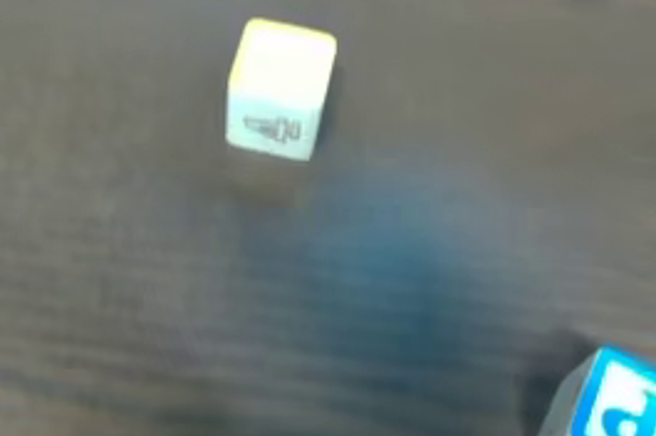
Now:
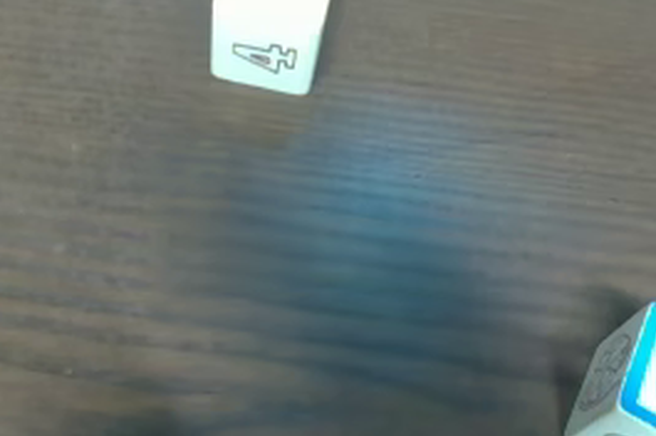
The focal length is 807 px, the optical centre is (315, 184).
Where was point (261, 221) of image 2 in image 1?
[269, 274]
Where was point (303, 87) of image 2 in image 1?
[306, 154]
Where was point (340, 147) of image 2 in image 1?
[338, 207]
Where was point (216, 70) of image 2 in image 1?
[231, 139]
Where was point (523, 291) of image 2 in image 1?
[497, 335]
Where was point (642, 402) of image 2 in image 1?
[588, 434]
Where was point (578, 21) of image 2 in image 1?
[551, 90]
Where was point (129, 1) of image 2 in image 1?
[155, 76]
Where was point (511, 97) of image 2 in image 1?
[490, 161]
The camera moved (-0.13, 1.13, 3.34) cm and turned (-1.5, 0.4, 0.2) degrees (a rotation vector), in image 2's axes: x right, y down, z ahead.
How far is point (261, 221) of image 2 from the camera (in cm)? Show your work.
Same point in image 1: (269, 274)
Lens distortion: small
With the camera's turn undone = (269, 274) rotated by (1.5, -0.4, -0.2) degrees = (264, 253)
Parallax in y = 253 - 221 = 32 px
Pixels from centre = 253 - 184 = 69 px
Depth = (focal length * move down - pixels from centre * move ahead) / parallax = (807 * 1.13 - 69 * 3.34) / 32 = (911.91 - 230.46) / 32 = 681.45 / 32 = 21.3 cm
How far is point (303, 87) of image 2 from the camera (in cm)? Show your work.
Same point in image 1: (306, 154)
Lens distortion: small
With the camera's turn undone = (306, 154) rotated by (1.5, -0.4, -0.2) degrees = (300, 133)
Parallax in y = 133 - 87 = 46 px
Pixels from centre = 133 - 184 = -51 px
Depth = (focal length * move down - pixels from centre * move ahead) / parallax = (807 * 1.13 - (-51) * 3.34) / 46 = (911.91 - (-170.34)) / 46 = 1082.25 / 46 = 23.5 cm
